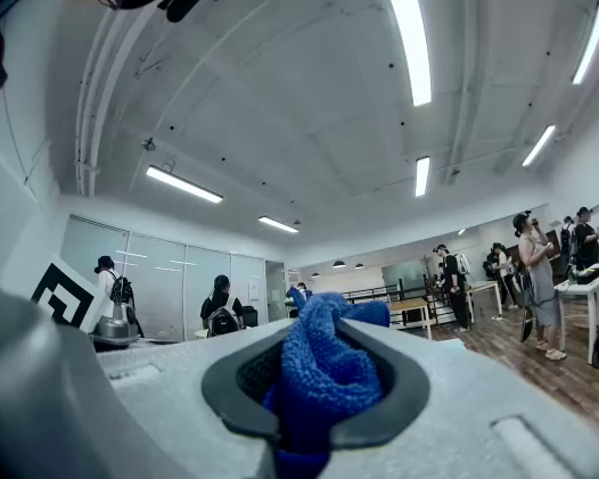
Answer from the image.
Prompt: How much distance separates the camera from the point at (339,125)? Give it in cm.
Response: 236.0 cm

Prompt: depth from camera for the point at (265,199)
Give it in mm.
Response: 4175 mm

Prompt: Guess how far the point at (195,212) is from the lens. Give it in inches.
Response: 139.5 in

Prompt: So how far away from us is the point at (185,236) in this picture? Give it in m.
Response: 3.254 m

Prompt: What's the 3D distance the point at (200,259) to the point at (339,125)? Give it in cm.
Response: 364.5 cm

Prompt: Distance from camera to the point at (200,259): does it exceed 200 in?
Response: no

